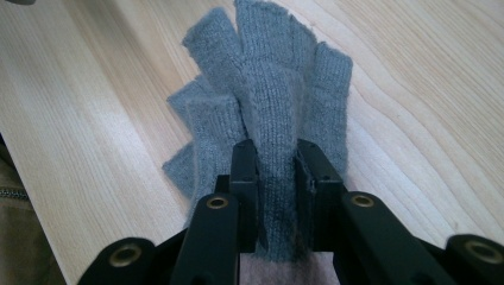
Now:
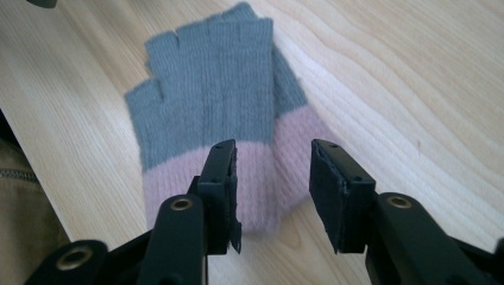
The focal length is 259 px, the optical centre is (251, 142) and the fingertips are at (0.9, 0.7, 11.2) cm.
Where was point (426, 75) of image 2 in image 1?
[469, 149]
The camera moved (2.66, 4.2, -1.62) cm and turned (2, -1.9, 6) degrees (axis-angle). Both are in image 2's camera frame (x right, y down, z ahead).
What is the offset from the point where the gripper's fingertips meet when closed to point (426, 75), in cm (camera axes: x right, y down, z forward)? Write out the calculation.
In image 1: (469, 149)
Lens distortion: small
Without the rotation = (469, 149) rotated by (-2, 1.9, -6) degrees = (484, 134)
Parallax in y = 134 - 75 = 59 px
Pixels from centre = 134 - 142 = -8 px
Depth = (focal length * move down - pixels from centre * move ahead) / parallax = (259 * 4.2 - (-8) * (-1.62)) / 59 = (1087.8 - 12.96) / 59 = 1074.84 / 59 = 18.2 cm
Right of the camera = (x - centre x) * depth / focal length = (426 - 251) * 18.2 / 259 = 12.3 cm
Down from the camera = (y - centre y) * depth / focal length = (75 - 142) * 18.2 / 259 = -4.7 cm
From the fingertips = (right, down, depth) - fingertips = (12.3, -4.7, 18.2) - (0.9, 0.7, 11.2) = (11.4, -5.4, 7.0) cm
Between the fingers? no
